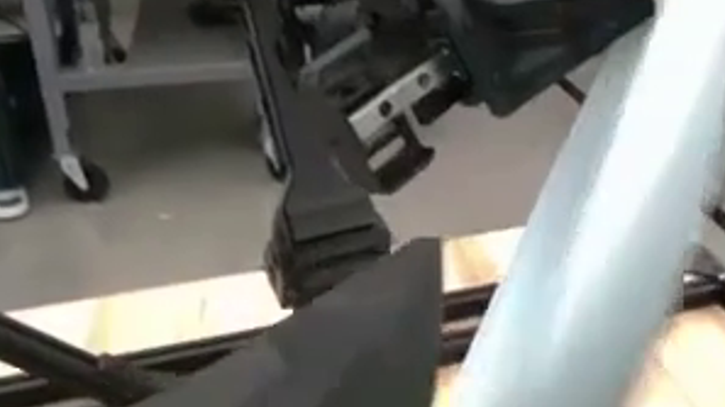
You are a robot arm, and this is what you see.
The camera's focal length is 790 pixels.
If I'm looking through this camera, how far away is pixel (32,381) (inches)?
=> Roughly 26.9 in from the viewpoint.
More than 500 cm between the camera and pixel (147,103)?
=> No.
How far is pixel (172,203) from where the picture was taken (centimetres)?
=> I'd say 251.3 cm.
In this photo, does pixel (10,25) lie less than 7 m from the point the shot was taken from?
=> Yes.
